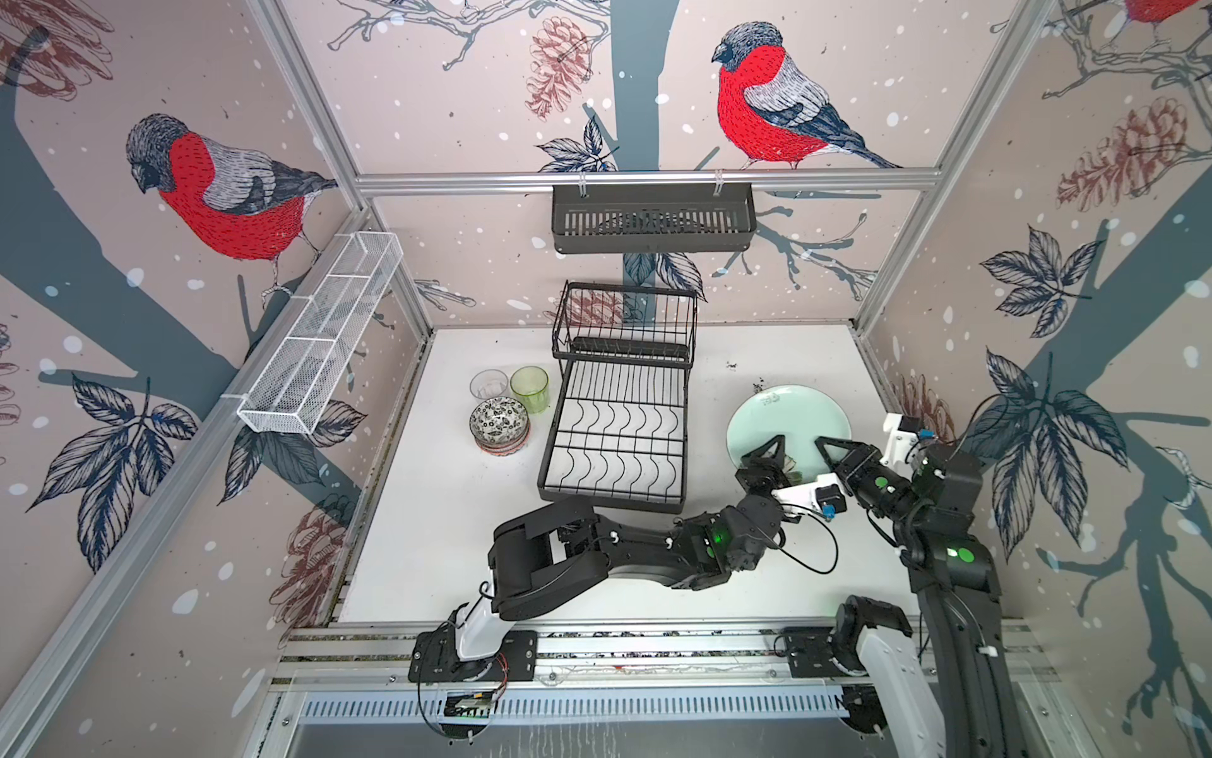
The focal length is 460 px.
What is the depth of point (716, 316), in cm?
125.8
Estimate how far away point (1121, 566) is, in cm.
61.5
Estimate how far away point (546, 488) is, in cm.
91.9
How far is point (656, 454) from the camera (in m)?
0.97
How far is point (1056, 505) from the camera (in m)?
0.71
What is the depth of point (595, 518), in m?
0.51
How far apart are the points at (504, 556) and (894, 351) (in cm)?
105.4
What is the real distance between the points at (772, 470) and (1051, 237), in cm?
56.1
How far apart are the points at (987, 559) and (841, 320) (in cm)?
88.2
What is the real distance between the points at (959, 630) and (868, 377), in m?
0.75
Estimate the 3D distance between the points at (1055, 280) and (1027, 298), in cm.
5.3
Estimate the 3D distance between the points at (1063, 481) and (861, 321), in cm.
62.1
